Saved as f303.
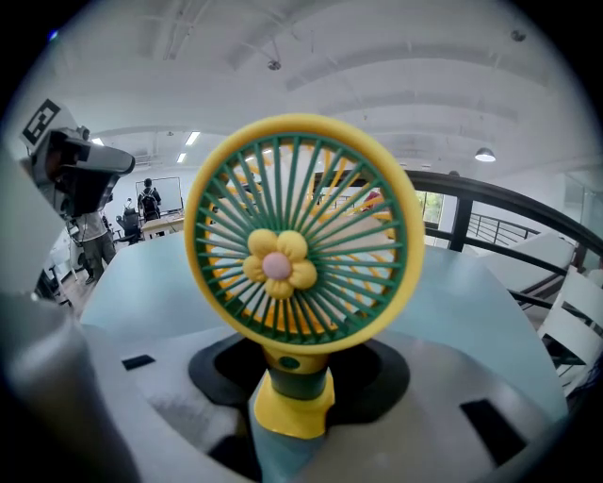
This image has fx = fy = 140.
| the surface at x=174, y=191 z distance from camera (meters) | 2.88 |
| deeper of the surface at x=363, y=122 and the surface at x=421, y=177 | surface at x=363, y=122 |
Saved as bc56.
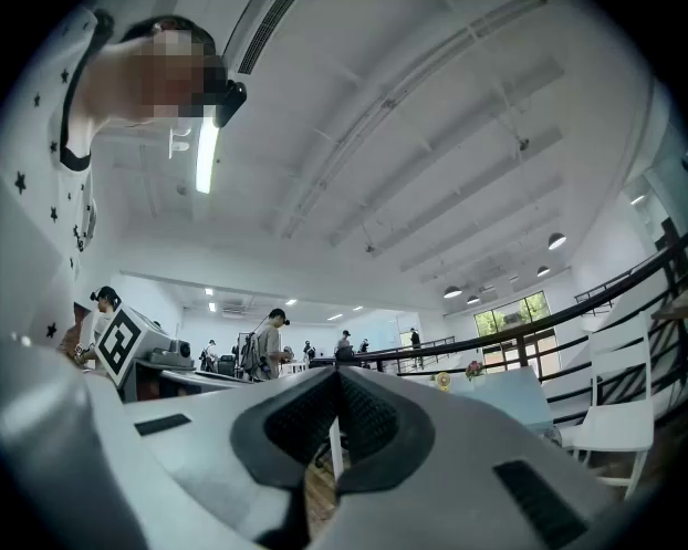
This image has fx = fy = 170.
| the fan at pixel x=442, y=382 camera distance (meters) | 0.68 |
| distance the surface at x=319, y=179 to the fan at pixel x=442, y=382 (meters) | 2.53 |
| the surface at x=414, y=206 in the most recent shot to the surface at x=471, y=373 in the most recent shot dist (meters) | 3.36 |
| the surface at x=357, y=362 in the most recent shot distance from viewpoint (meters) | 1.64 |
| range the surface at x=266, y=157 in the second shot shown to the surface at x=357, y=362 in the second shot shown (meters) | 2.82 |
